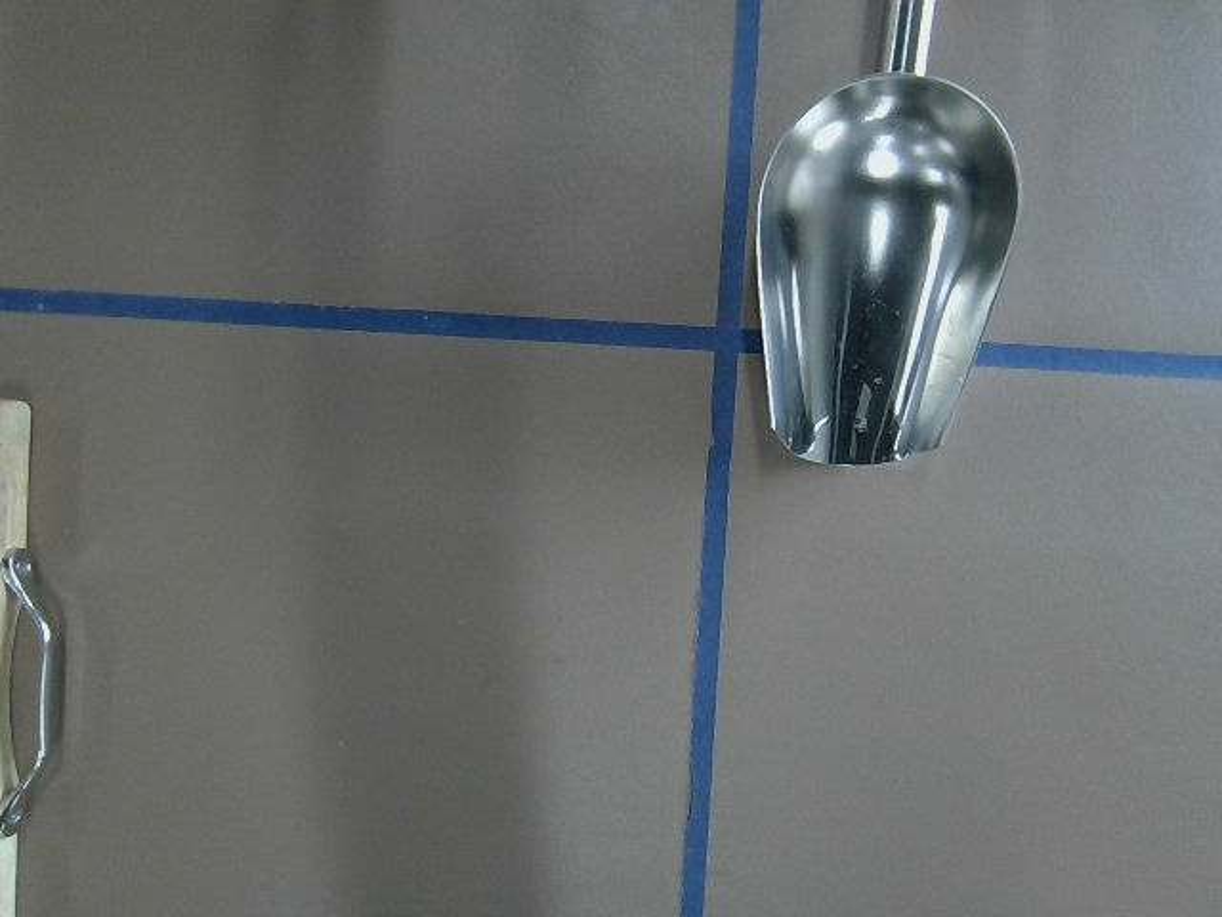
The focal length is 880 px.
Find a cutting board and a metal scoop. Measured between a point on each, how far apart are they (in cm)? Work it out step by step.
Cutting board: pixel (12, 480), depth ≈ 36.1 cm
Metal scoop: pixel (888, 287), depth ≈ 33.5 cm
Offset across the image ≈ 35.8 cm
Depth offset = 36.1 − 33.5 = 2.6 cm
Distance = √(offset across the image² + depth offset²) = √(35.8² + 2.6²) = 35.9 cm
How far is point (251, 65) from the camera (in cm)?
36.7
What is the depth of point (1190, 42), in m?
0.363
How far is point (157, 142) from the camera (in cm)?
36.7
